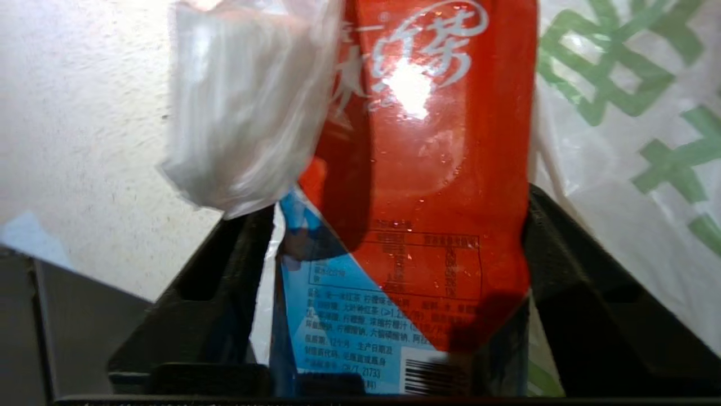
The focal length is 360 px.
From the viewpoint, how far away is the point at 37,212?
0.426 m

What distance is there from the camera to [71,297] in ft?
2.054

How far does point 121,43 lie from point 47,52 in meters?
0.120

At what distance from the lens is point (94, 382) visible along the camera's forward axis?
0.683 meters

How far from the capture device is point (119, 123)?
0.340m

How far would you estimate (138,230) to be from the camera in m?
0.351

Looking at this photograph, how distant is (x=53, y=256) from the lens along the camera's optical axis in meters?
0.423

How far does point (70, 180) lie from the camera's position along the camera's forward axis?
1.275ft

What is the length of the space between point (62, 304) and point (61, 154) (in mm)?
365

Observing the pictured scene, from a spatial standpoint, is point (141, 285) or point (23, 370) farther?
point (23, 370)

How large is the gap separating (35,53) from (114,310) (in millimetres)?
496

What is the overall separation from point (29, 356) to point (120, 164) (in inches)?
18.60

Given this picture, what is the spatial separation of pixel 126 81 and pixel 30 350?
53.3cm

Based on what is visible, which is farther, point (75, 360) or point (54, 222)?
point (75, 360)

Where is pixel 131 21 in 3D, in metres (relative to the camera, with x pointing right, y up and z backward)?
(-0.200, 0.159, -0.314)

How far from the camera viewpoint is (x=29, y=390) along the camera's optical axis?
23.31 inches

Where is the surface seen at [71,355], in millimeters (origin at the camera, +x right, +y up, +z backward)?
(-510, -260, -639)

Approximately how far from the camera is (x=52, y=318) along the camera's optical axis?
0.606 meters

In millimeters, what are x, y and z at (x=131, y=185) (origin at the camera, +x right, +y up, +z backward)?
(-219, 19, -346)

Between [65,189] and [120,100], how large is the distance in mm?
140
